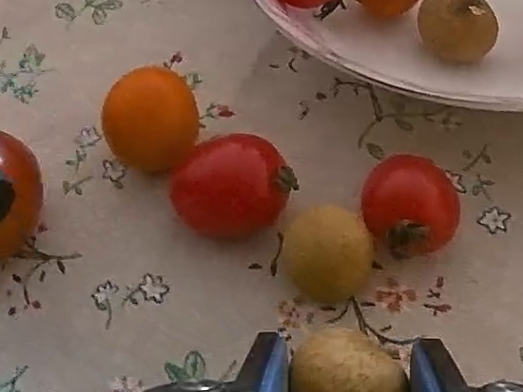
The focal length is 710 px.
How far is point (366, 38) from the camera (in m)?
0.24
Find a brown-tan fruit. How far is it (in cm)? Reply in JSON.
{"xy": [346, 381], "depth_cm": 13.9}
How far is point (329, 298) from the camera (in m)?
0.19
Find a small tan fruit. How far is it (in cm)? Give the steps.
Location: (325, 252)
Endpoints: (327, 205), (327, 304)
Span in the image = 304 - 205 = 99 px
Real span ≈ 2.7 cm
Depth = focal length × real span / span in the image = 710 × 2.7 / 99 = 19.4 cm
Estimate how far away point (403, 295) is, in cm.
20.2
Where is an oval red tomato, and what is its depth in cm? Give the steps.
Location: (230, 187)
Endpoints: (195, 230), (269, 143)
Span in the image = √((269 - 195)² + (230 - 143)²) = 114 px
Real span ≈ 3.4 cm
Depth = focal length × real span / span in the image = 710 × 3.4 / 114 = 21.2 cm
